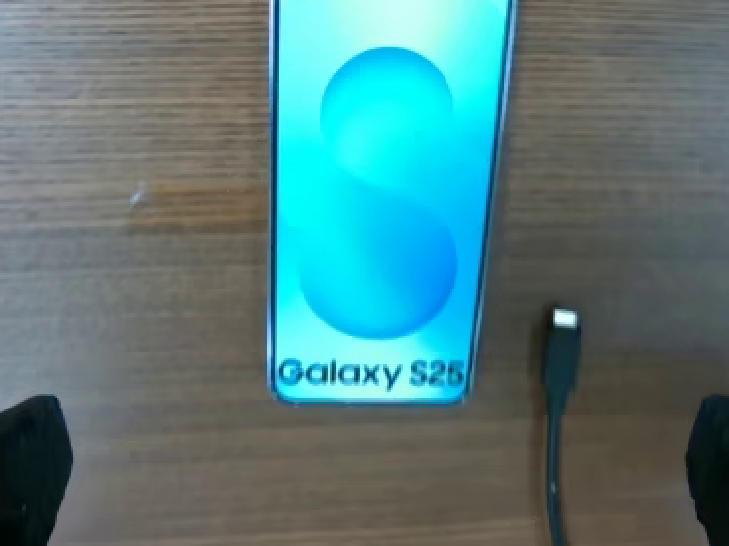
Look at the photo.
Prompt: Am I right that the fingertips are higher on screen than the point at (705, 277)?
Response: no

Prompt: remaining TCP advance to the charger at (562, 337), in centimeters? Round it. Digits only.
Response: 11

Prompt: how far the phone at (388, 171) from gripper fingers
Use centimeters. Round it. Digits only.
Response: 11

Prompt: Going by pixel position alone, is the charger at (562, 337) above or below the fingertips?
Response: above

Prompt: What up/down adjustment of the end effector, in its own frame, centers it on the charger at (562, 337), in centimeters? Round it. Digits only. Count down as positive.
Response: 7

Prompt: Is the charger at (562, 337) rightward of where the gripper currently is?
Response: yes

